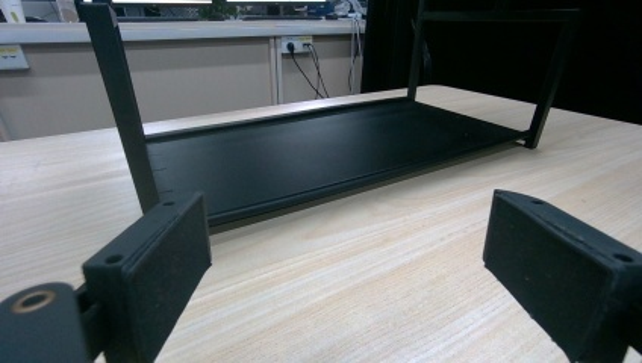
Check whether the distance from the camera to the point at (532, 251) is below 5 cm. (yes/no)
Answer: no
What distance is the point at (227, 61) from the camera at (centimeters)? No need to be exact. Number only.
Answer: 152
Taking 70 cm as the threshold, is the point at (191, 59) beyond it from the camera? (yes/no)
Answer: yes
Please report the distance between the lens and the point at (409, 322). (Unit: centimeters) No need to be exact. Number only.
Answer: 20
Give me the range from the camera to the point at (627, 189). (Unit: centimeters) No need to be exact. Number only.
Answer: 36
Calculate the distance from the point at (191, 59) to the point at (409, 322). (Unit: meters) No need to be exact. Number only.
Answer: 1.53
